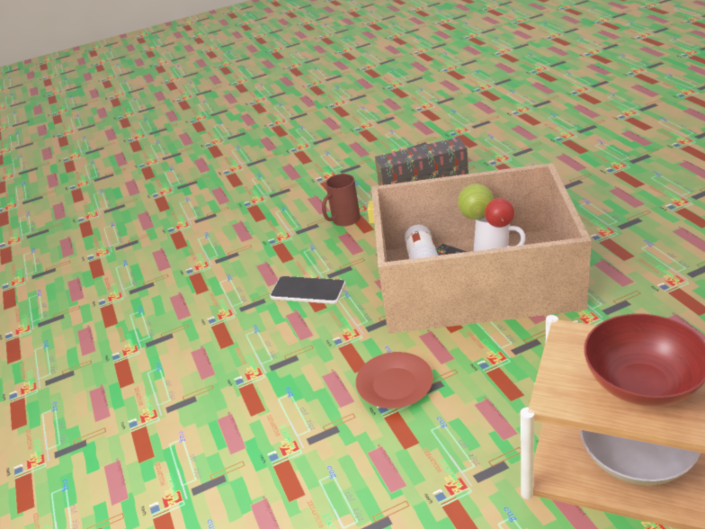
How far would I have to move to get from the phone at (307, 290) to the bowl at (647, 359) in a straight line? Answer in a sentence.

Measured point to point, the phone at (307, 290) and the bowl at (647, 359) are 0.77m apart.

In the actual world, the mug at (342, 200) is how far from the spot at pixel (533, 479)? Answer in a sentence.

In the real scene, the mug at (342, 200) and the spot at pixel (533, 479) are separated by 0.86m, point to point.

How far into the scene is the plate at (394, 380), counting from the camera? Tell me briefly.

The plate at (394, 380) appears at a camera distance of 1.39m.

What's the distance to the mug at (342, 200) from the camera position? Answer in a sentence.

Looking through the camera, the mug at (342, 200) is about 1.79m away.

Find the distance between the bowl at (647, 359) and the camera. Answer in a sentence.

Relative to the camera, the bowl at (647, 359) sits at a depth of 1.09m.

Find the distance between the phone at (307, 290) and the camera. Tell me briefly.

From the lens, the phone at (307, 290) is about 1.64m away.

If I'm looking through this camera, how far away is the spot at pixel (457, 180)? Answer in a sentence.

Looking through the camera, the spot at pixel (457, 180) is about 1.62m away.

